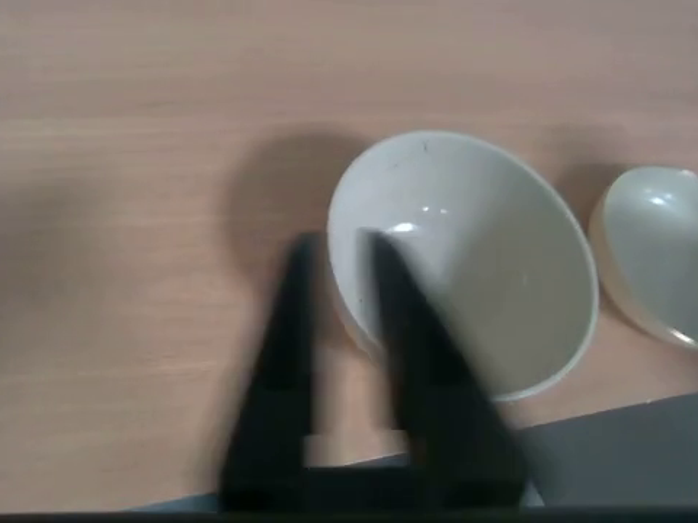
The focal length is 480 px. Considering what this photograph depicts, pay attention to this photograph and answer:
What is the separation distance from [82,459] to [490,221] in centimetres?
25.8

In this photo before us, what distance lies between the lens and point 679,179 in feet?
1.322

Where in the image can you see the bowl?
(470, 262)

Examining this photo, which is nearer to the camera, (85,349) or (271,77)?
(85,349)

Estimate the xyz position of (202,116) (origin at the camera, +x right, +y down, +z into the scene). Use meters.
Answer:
(-0.097, -0.096, 0.309)

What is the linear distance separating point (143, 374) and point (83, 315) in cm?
4.6

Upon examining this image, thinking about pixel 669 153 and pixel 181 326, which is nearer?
pixel 181 326

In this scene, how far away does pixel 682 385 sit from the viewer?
0.363m

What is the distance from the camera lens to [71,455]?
0.745ft

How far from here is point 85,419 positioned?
234 millimetres

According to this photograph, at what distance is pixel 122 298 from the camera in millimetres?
257

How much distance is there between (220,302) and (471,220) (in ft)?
0.506

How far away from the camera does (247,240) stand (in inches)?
11.41

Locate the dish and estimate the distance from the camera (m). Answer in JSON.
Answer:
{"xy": [687, 262], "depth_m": 0.400}

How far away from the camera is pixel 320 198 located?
0.315m

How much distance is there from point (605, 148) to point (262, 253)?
1.049ft

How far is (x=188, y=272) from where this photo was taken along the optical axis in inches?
10.72

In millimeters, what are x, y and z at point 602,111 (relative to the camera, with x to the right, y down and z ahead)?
(226, -135, 444)
